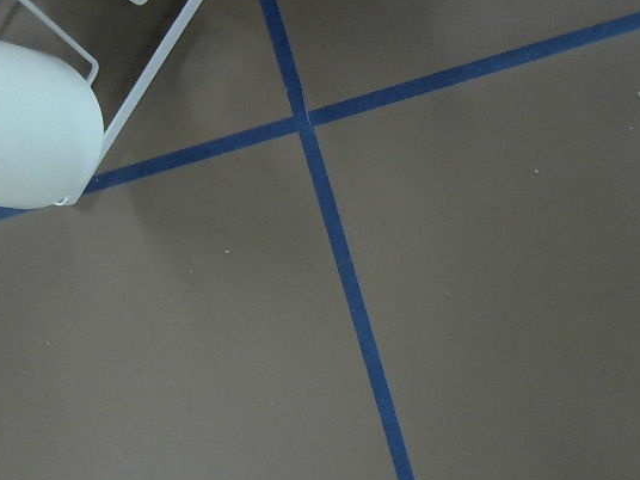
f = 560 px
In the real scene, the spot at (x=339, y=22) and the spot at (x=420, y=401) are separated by 23.5cm, point to point.
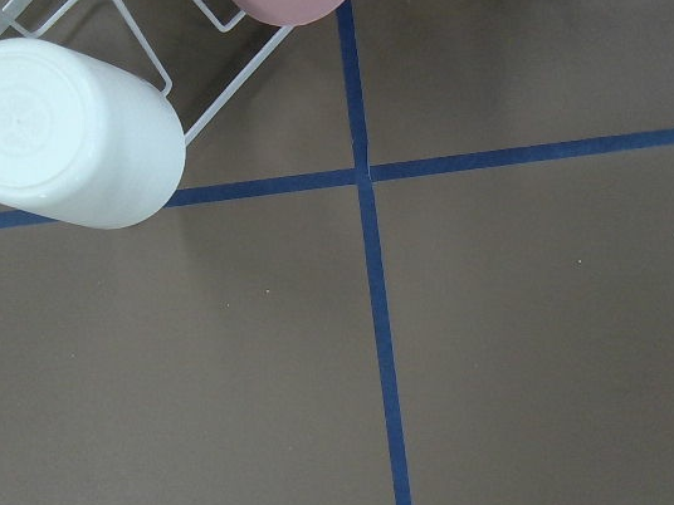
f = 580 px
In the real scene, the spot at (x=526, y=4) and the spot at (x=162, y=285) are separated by 27.8cm, point to point.
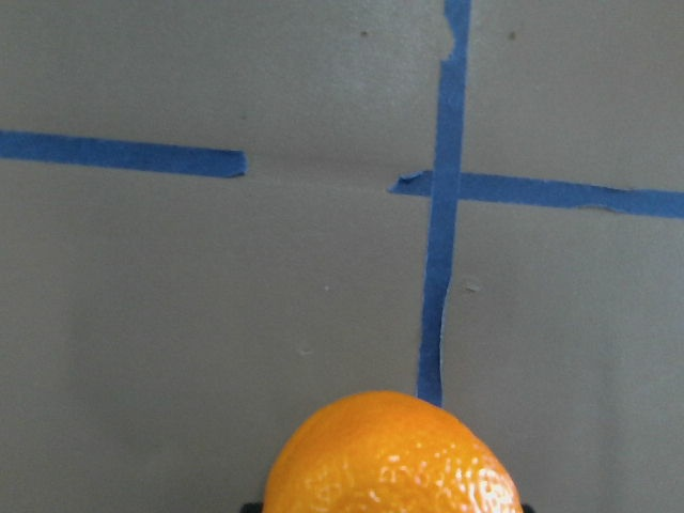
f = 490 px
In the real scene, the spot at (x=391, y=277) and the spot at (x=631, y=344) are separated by 9.3cm, point to point.
